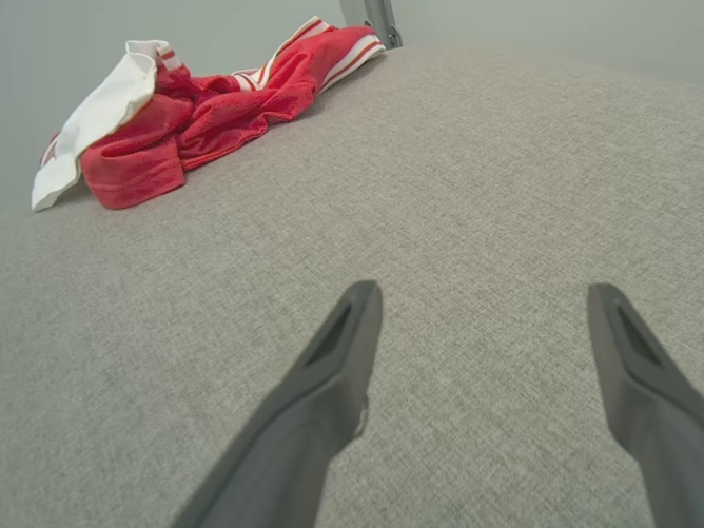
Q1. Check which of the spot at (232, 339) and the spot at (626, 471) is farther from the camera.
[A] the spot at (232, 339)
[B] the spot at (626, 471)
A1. A

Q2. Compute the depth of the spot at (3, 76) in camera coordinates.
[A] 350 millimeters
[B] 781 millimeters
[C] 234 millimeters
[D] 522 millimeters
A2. B

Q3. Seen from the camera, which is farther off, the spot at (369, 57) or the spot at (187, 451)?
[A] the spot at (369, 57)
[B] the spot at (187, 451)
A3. A

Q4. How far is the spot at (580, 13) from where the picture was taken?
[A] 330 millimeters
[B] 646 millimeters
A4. B

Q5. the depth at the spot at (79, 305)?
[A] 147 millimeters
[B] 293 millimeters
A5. B

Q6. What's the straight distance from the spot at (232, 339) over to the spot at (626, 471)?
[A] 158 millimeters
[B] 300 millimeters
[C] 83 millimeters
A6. A

